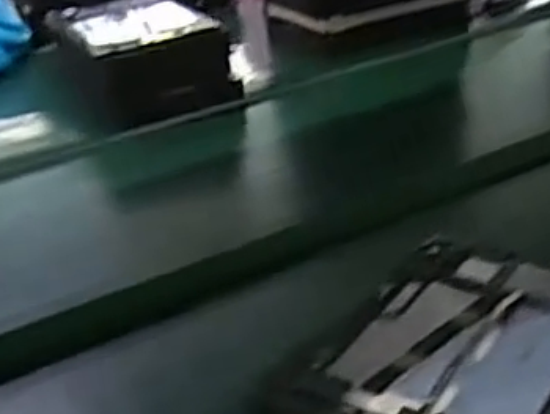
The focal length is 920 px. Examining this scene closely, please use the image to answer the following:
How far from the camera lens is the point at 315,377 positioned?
1.893ft

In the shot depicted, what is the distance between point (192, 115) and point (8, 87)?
336 millimetres

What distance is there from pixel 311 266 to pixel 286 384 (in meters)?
0.418

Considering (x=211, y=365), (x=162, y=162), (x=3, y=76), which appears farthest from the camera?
(x=3, y=76)

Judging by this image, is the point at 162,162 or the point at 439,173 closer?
the point at 162,162

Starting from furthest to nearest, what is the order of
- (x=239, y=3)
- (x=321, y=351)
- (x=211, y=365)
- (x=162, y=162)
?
(x=239, y=3), (x=162, y=162), (x=211, y=365), (x=321, y=351)

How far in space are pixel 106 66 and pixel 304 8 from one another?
0.951 ft

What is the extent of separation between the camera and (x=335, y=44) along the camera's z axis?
114.1 cm

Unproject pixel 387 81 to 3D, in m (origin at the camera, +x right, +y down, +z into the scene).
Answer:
(0.142, -0.158, 1.165)

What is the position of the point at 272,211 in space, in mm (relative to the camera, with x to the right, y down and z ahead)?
(-3, 6, 1122)

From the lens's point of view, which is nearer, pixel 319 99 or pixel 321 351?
pixel 321 351

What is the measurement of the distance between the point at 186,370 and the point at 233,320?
133 millimetres

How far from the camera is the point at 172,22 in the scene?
1.034 meters

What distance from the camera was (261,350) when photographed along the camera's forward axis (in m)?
0.742

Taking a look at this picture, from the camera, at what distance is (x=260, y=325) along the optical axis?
816 millimetres

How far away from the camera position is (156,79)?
98.5 centimetres

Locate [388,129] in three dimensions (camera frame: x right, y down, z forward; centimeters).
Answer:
(14.6, -9.9, 118.3)

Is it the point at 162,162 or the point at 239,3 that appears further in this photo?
the point at 239,3

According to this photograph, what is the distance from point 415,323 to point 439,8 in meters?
0.644

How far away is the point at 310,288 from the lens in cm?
91.4

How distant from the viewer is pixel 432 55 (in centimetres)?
118.4

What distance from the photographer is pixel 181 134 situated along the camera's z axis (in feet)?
3.511

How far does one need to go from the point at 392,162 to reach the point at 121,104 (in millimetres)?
383
